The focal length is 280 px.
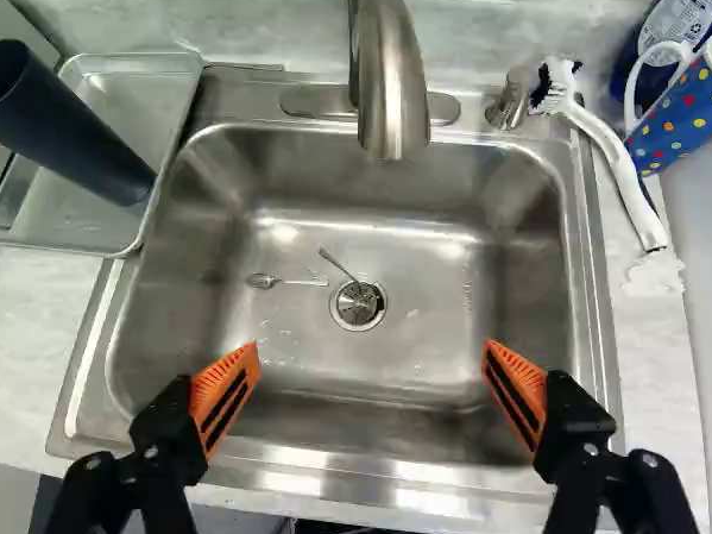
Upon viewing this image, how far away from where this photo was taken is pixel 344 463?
0.298 m

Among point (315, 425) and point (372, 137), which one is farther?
point (315, 425)

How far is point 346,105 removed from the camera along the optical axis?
1.405 ft

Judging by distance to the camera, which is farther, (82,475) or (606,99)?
(606,99)

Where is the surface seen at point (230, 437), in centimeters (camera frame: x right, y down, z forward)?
(-14.3, 19.3, 31.4)

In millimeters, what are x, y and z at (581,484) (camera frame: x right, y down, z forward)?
(74, 72, 84)

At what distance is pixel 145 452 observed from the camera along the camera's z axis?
3.94 inches

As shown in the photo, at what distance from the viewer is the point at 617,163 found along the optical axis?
358 millimetres

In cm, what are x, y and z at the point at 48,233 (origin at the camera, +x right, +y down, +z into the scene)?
(-42.2, -4.5, 39.8)

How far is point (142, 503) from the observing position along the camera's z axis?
0.086 m

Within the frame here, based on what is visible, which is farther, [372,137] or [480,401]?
[480,401]

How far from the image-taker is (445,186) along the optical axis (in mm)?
486

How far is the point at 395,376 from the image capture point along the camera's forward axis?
0.492 m

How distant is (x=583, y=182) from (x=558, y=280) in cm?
14.3

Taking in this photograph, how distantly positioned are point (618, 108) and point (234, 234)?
61.8cm

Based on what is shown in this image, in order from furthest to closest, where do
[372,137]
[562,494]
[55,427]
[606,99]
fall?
[606,99], [55,427], [372,137], [562,494]

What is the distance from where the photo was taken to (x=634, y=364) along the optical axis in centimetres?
31.4

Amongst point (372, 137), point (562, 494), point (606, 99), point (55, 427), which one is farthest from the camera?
point (606, 99)

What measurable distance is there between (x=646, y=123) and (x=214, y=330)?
0.664 metres

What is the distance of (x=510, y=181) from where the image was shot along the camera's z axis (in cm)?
43.1

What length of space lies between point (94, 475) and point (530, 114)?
0.546m

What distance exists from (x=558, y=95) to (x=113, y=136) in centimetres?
55.6

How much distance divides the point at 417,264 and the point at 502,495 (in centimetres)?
36.9
